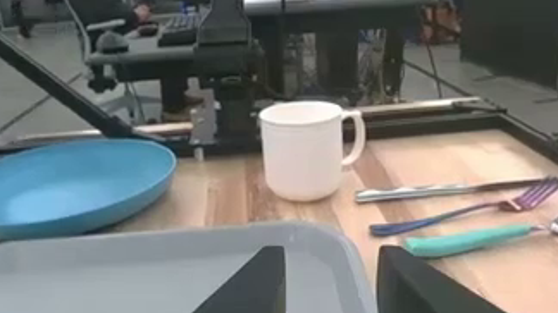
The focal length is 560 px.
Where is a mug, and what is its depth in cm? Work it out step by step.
Pixel: (309, 148)
Opposite edges: (310, 102), (316, 200)
Size in the image = √((316 - 310)² + (200 - 102)²) = 98 px
Physical size ≈ 10.9 cm
Distance from the camera = focal length × physical size / size in the image = 560 × 10.9 / 98 = 62.3 cm
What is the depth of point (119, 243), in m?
0.497
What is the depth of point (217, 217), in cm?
57.6
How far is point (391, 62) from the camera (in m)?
1.574
